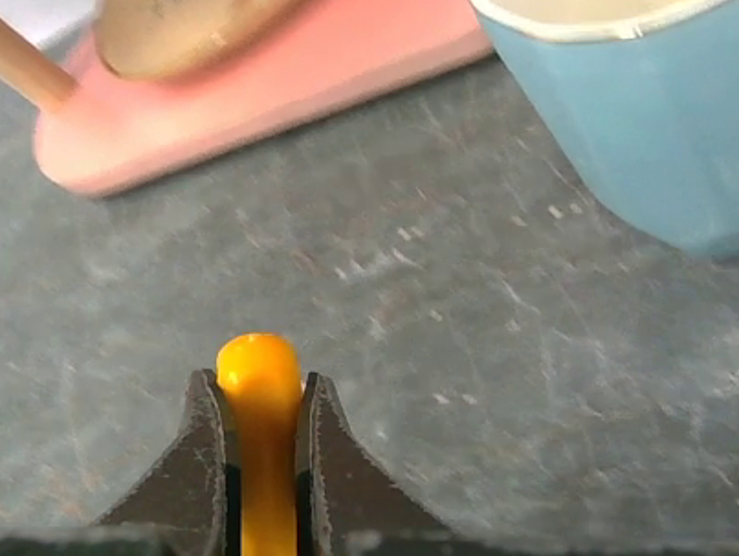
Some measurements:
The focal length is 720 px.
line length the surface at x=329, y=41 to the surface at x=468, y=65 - 0.064 m
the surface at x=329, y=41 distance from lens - 0.333 m
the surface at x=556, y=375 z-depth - 0.234 m
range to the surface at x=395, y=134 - 0.326 m
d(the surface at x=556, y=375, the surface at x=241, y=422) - 0.137 m
